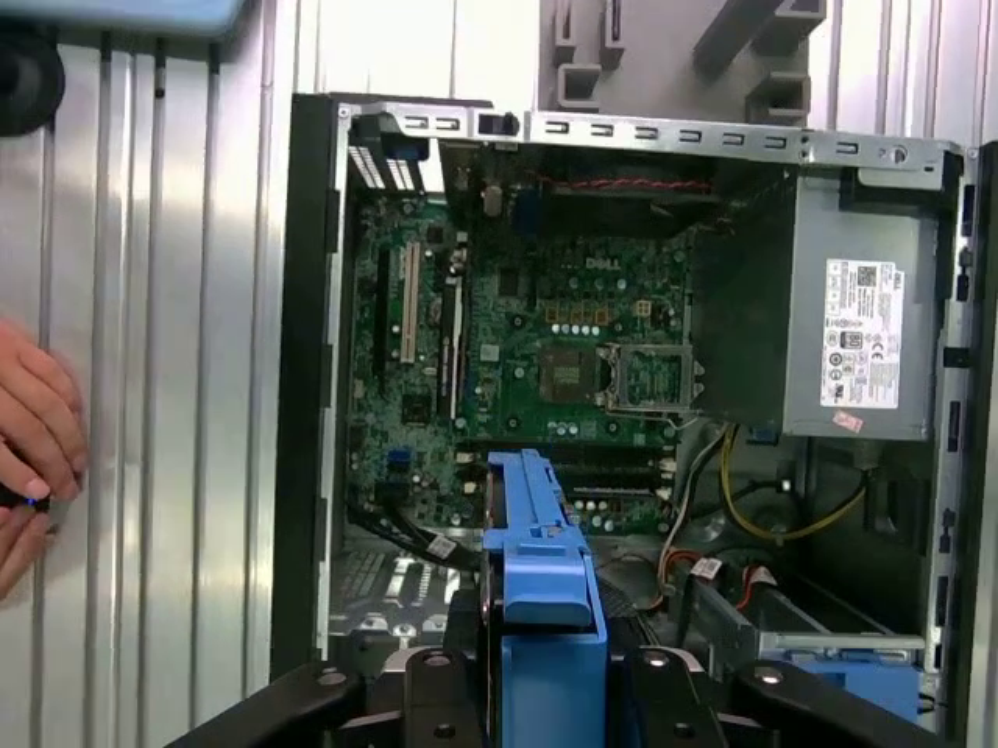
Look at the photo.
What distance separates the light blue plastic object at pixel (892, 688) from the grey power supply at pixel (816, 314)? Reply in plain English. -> It's about 196 mm.
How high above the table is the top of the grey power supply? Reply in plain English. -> Its top is 154 mm up.
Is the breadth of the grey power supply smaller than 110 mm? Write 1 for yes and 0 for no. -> 0
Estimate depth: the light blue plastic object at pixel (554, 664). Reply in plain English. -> I'd say 125 mm.
